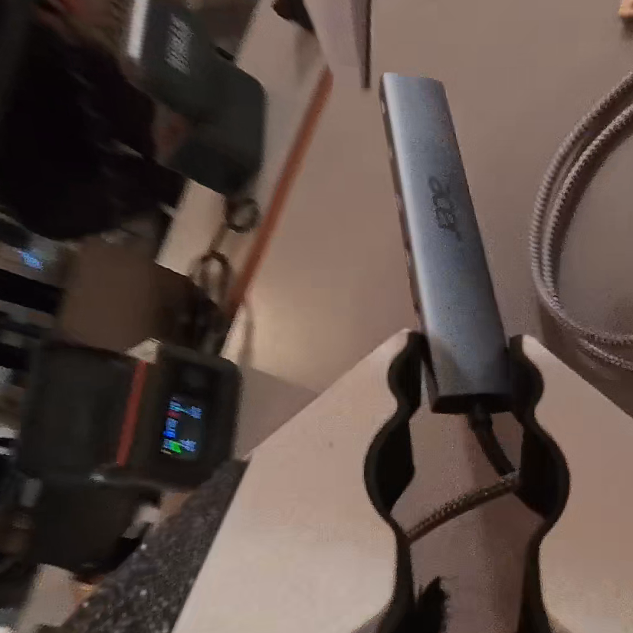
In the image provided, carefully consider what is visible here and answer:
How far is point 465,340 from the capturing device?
14.3 centimetres

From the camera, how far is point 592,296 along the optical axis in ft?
0.60

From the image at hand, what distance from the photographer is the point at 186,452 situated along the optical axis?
1.124 feet

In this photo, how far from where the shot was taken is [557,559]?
0.228 feet
